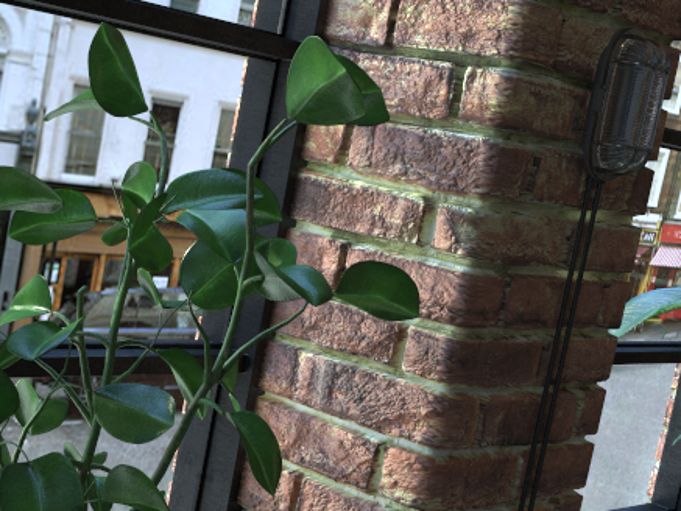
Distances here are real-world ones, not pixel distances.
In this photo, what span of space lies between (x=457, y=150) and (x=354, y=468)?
341mm

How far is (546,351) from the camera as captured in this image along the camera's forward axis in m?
1.47

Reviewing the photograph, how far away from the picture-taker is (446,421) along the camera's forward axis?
1355mm

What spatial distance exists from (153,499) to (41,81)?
18.6 inches

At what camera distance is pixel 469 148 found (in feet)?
4.41

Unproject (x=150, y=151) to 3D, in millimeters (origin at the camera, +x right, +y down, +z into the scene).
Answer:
(-192, -104, 1375)

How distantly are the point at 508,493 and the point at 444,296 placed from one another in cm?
25

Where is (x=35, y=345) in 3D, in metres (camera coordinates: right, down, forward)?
(-0.24, 0.07, 1.05)

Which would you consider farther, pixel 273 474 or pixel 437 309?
pixel 437 309

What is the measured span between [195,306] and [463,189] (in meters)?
0.30

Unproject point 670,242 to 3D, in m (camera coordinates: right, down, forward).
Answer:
(0.53, -0.02, 2.26)

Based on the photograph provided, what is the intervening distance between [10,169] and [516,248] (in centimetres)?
58

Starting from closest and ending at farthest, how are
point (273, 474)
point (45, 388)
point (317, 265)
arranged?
1. point (273, 474)
2. point (45, 388)
3. point (317, 265)

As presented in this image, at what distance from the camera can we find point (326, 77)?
0.95 m

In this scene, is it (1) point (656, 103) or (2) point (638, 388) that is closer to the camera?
(1) point (656, 103)

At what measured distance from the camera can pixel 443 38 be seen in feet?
4.49

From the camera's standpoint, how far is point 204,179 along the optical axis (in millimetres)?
1058

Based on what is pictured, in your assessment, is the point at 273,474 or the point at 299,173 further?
the point at 299,173

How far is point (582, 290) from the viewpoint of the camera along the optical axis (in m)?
1.49

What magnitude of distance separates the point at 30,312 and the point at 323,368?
383mm

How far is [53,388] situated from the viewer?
1.09m

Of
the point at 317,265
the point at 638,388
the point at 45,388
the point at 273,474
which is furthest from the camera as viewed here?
the point at 638,388

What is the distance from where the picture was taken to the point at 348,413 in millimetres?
1422
